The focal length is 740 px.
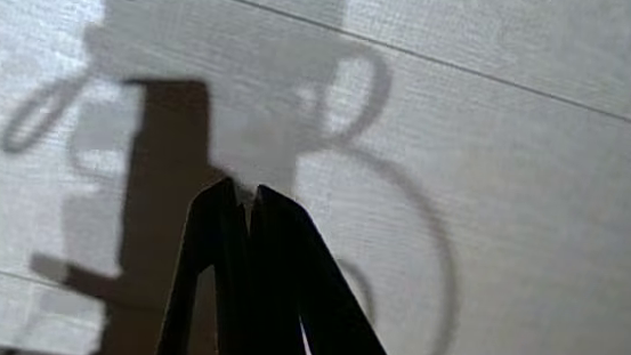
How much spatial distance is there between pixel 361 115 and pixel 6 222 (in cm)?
21.8

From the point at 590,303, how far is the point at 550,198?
0.270 feet

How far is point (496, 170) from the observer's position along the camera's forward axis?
0.458 meters

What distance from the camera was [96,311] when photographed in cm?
44.5

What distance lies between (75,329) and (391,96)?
9.45 inches

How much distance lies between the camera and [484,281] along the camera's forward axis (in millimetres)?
482

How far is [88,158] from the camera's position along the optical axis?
0.413 metres

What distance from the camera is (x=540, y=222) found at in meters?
0.474

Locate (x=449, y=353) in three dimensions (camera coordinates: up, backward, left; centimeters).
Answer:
(-11.6, -49.7, -8.5)

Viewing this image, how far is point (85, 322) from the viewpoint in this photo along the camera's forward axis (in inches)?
17.58

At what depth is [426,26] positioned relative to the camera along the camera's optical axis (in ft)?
1.386

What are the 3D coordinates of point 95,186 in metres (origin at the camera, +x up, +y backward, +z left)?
(-0.005, -0.420, 0.130)

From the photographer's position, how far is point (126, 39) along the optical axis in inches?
15.58

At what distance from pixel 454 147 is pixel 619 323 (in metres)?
0.172

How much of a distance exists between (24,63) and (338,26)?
0.173 meters

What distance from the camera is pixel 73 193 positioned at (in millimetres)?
418

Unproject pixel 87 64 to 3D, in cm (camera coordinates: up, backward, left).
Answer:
(6.3, -39.6, 12.7)

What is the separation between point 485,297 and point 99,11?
0.293 meters
